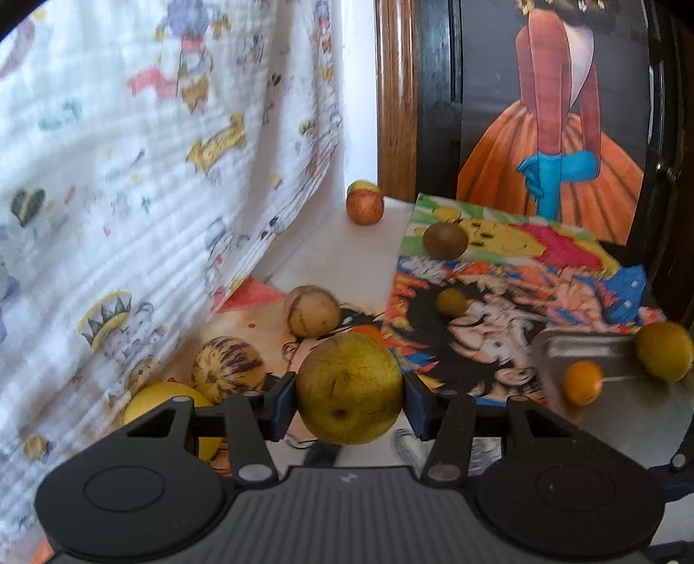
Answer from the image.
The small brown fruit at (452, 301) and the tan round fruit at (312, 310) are 5.1 inches apart.
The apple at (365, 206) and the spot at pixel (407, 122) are 7.9 inches apart.
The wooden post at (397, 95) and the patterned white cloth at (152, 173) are 19.8 inches apart.
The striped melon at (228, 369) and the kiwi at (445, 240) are 11.7 inches apart.
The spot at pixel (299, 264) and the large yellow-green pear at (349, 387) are 11.7 inches apart.
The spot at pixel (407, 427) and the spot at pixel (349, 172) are 21.0 inches apart.
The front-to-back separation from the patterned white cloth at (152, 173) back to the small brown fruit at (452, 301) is 5.9 inches.
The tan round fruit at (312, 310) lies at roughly 10.4 inches from the camera.
